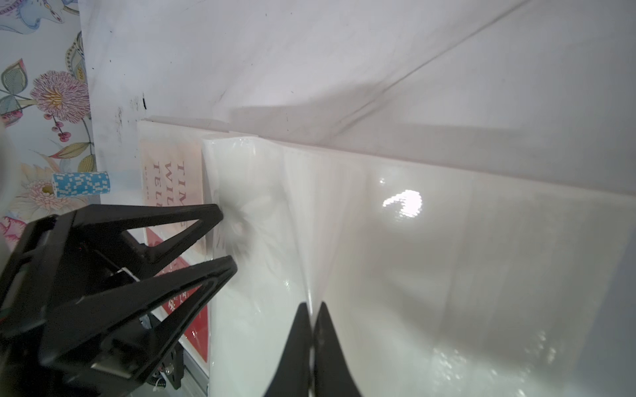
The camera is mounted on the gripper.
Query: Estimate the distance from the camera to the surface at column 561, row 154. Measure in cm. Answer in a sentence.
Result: It's 7.5 cm away.
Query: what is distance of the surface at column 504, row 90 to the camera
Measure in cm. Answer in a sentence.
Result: The depth is 8.1 cm.
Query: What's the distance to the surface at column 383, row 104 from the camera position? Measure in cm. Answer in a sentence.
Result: The surface at column 383, row 104 sits about 10.6 cm away.
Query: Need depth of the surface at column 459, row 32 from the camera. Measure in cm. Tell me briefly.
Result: Roughly 8.7 cm.
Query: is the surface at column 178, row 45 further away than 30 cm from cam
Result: nope
